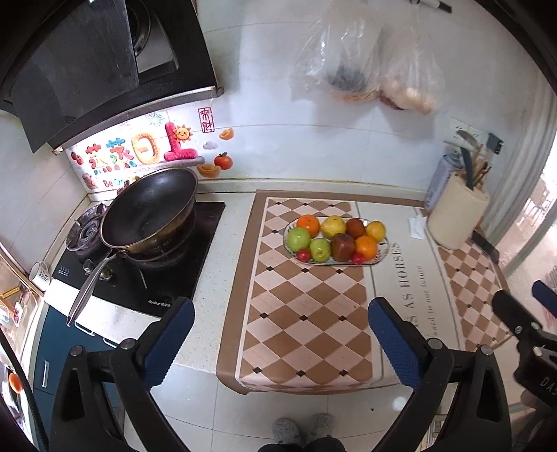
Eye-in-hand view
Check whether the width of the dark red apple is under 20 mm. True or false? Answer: false
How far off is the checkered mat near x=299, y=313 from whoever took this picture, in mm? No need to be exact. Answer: 441
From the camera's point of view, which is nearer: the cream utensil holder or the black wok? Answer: cream utensil holder
